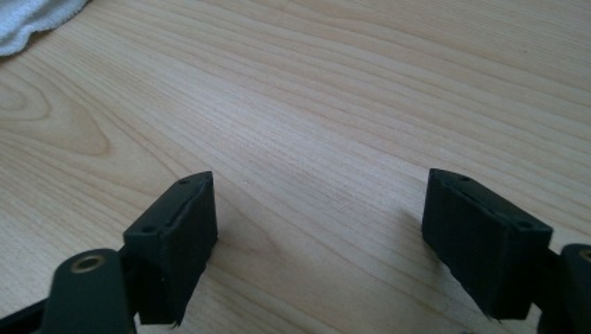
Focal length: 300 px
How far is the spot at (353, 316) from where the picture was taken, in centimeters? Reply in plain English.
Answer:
Looking through the camera, the spot at (353, 316) is about 9 cm away.
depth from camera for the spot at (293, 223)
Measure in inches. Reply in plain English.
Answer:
Relative to the camera, the spot at (293, 223) sits at a depth of 4 in.
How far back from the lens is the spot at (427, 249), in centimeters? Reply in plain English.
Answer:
The camera sees the spot at (427, 249) at a depth of 10 cm.
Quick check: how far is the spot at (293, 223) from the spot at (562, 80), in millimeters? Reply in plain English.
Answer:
The distance of the spot at (293, 223) from the spot at (562, 80) is about 145 mm.
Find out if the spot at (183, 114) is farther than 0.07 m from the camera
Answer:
Yes.
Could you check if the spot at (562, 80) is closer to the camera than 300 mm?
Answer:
Yes.
